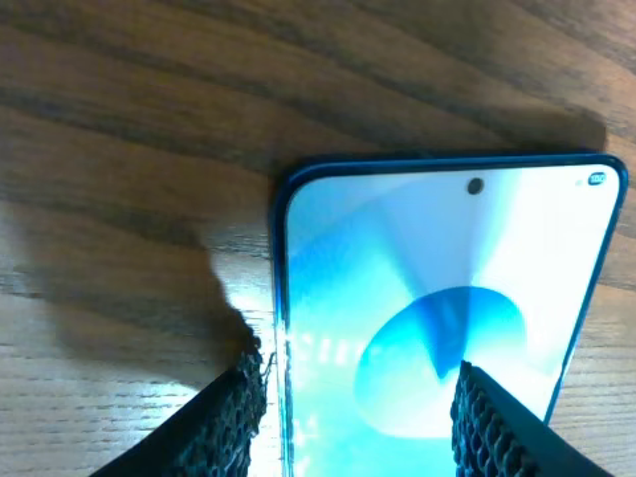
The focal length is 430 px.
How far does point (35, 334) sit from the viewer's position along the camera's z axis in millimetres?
82

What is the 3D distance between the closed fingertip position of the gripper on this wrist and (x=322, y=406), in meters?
0.007

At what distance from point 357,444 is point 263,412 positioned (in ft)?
0.079

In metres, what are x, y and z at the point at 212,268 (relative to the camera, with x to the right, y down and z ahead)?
(-0.020, 0.006, 0.084)

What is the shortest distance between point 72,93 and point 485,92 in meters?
0.070

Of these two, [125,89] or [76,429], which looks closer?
[125,89]

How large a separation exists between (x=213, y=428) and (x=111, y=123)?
0.170 feet

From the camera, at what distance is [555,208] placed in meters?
0.084

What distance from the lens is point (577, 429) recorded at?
13.9cm

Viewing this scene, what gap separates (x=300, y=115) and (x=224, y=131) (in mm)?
13

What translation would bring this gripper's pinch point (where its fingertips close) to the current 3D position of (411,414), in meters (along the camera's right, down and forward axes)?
(0.015, 0.008, 0.007)

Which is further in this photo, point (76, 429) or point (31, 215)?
point (76, 429)

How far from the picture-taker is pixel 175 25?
0.065 m

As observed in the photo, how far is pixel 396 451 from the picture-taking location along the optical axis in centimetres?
10.7

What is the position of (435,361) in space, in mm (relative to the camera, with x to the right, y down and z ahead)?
(27, 28, 95)

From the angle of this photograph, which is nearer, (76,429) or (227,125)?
(227,125)

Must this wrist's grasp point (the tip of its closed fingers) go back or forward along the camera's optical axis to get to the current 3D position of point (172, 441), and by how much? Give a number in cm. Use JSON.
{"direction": "back", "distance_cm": 3.1}

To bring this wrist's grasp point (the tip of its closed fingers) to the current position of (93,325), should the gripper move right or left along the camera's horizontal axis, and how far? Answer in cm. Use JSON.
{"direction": "left", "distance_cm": 4.9}

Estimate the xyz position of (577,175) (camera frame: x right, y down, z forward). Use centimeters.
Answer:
(5.2, -1.3, 8.1)

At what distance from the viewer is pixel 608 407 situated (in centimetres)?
13.7

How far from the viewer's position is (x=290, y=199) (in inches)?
2.92

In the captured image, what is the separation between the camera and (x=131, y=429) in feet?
0.316

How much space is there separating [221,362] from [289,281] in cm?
2.7

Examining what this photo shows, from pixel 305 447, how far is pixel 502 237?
0.066 m

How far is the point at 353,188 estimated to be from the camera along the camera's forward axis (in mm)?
75
